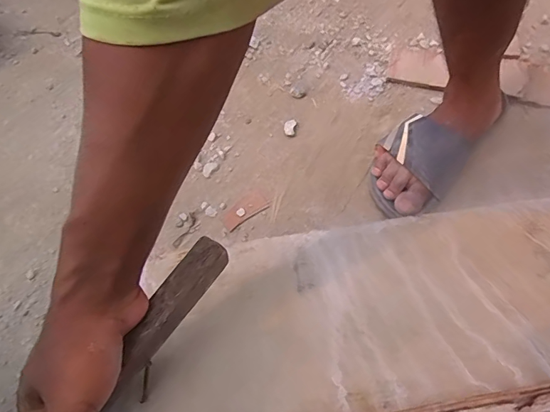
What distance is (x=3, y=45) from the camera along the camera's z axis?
2.527 feet

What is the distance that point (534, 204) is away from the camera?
0.585 m

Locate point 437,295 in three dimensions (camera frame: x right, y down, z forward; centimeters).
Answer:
(16.8, 9.3, 44.0)

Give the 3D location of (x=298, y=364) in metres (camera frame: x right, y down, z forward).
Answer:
(0.020, 0.137, 0.365)

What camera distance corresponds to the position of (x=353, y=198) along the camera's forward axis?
0.635m

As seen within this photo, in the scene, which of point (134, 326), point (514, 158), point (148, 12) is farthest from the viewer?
point (514, 158)

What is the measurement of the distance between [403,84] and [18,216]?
648 mm

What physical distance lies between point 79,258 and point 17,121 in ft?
1.787

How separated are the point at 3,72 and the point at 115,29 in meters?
0.662

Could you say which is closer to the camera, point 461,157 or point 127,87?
point 127,87

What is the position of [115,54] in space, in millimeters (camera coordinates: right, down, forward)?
(-89, -85, 238)

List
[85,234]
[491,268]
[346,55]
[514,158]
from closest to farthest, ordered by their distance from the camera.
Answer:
[85,234] < [491,268] < [514,158] < [346,55]

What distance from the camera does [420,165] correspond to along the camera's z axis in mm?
612

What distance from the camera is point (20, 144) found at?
2.246 feet

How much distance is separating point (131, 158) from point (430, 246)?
0.383 meters

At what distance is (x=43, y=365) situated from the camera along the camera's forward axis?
0.266 meters

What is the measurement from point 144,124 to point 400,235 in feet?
1.249

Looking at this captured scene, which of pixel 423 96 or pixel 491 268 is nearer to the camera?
pixel 491 268

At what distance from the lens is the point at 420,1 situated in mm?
838

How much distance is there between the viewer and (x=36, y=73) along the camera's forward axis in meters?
0.744

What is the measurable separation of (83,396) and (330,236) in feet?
1.142

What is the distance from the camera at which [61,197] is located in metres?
0.636

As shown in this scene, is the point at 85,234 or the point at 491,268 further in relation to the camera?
the point at 491,268
